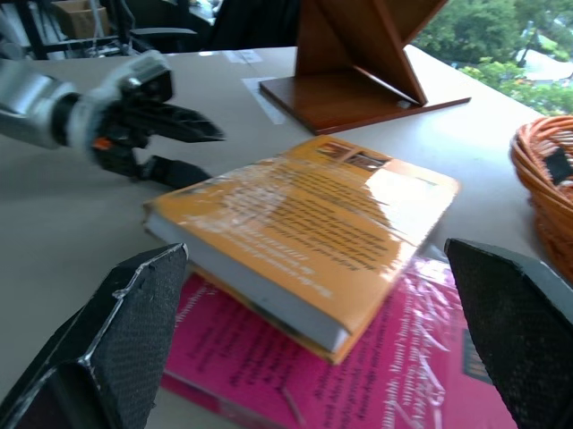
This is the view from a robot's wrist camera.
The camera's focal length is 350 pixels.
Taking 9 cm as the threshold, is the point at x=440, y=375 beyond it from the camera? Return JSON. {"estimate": true}
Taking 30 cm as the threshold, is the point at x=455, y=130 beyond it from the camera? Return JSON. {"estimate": true}
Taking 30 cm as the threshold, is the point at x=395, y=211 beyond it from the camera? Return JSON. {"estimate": false}
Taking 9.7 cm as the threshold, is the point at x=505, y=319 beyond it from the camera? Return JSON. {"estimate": false}
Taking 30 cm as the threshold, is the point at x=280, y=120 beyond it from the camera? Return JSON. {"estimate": true}
